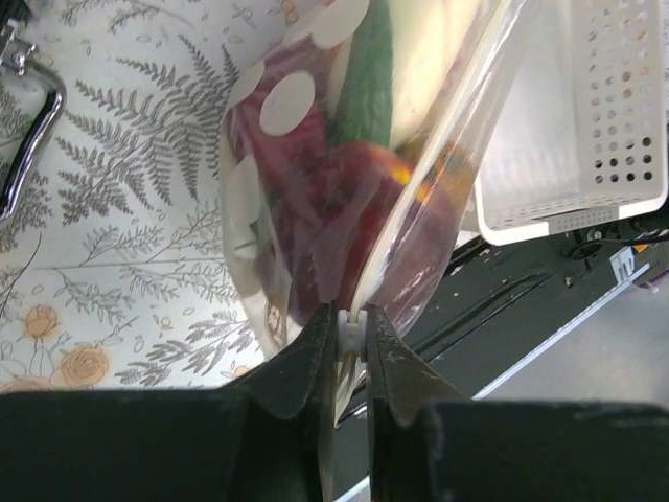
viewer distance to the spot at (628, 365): 495 mm
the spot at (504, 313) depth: 422 mm
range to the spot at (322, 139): 163 mm
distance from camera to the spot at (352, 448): 373 mm
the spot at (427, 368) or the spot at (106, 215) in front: the spot at (427, 368)
